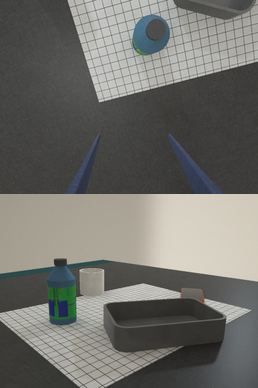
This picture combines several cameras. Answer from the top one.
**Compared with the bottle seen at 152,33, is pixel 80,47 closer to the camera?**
no

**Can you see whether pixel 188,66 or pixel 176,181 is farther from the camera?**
pixel 176,181

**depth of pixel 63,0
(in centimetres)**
37.8 centimetres

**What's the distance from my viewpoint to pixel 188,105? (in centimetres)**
43.6 centimetres

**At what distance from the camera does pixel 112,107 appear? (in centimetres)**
43.5 centimetres

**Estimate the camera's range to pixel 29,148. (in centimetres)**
46.0 centimetres

